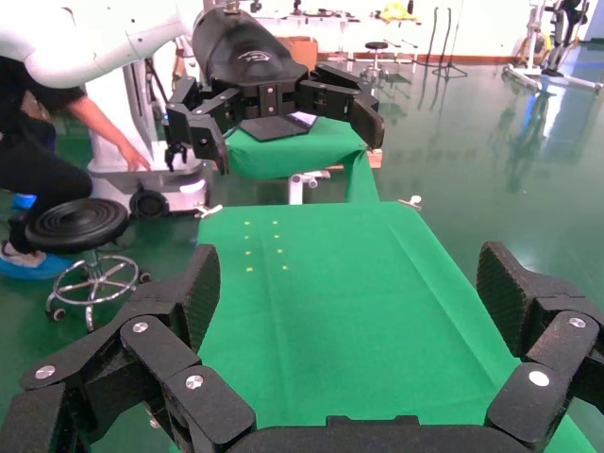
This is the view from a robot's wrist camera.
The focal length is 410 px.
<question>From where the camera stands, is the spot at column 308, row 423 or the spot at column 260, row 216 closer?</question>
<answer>the spot at column 308, row 423</answer>
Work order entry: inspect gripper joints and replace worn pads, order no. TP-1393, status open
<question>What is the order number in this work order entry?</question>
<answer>TP-1393</answer>
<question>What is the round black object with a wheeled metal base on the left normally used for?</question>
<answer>Sitting on</answer>
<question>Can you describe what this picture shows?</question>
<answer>A black gripper faces a table covered in green cloth, with another robot arm above it and a person crouching to the left in a room with a shiny green floor.</answer>
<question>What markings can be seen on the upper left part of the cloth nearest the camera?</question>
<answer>Small yellowish marks in two columns</answer>
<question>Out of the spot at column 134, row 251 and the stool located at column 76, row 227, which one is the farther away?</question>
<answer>the spot at column 134, row 251</answer>
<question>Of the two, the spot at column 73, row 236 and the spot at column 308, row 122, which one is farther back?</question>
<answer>the spot at column 308, row 122</answer>
